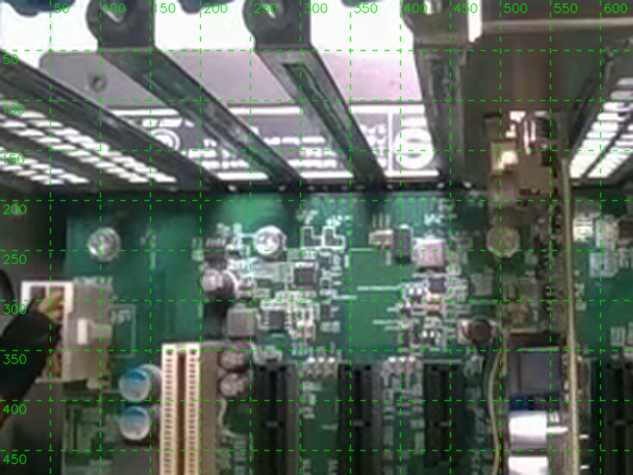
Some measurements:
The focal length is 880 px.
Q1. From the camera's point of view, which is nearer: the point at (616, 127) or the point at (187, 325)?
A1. the point at (616, 127)

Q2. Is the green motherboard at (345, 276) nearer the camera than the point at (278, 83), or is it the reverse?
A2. the point at (278, 83)

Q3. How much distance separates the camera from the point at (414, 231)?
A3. 8.6 inches

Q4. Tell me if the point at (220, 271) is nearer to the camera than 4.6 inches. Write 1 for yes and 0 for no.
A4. 0

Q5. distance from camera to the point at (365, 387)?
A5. 8.3 inches

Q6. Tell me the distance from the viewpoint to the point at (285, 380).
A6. 8.5 inches

